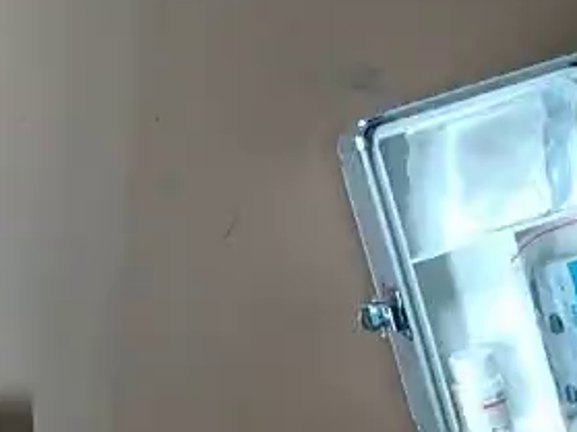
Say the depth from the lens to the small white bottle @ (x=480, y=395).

0.512 metres

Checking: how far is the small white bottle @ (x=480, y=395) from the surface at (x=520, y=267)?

0.086 metres

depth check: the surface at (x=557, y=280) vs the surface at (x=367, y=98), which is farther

the surface at (x=367, y=98)

